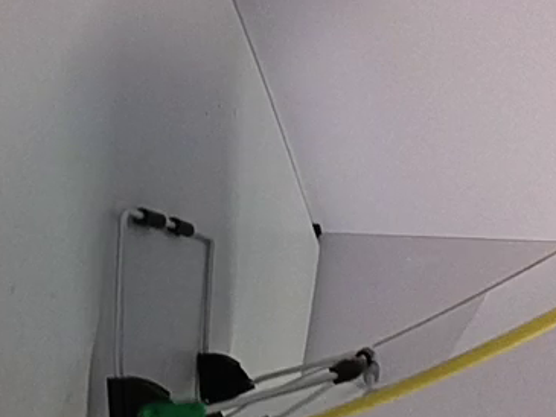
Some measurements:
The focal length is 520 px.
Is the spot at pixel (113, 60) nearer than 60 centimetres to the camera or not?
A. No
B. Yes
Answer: B
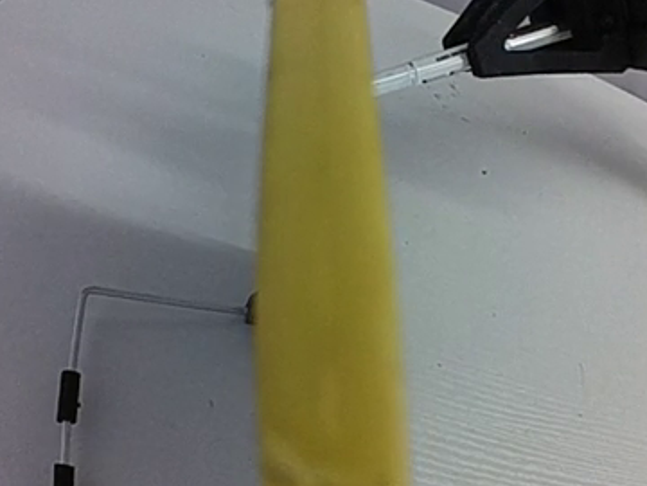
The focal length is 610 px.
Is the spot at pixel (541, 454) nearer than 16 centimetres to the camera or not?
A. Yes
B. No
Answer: B
